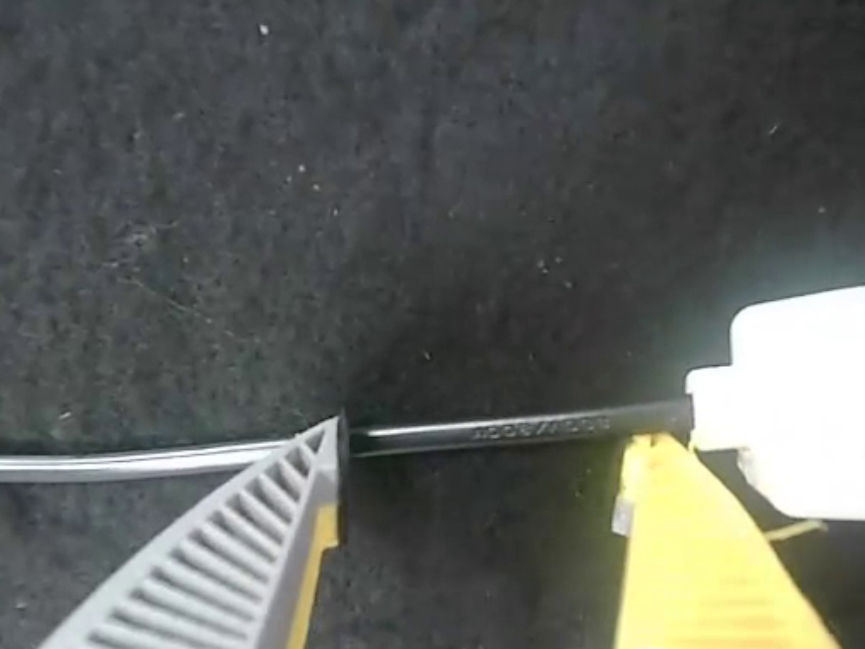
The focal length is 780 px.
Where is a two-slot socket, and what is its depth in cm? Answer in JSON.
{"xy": [855, 398], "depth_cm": 9.8}
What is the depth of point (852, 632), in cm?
12.2
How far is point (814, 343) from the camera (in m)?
0.099
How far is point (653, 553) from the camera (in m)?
0.093
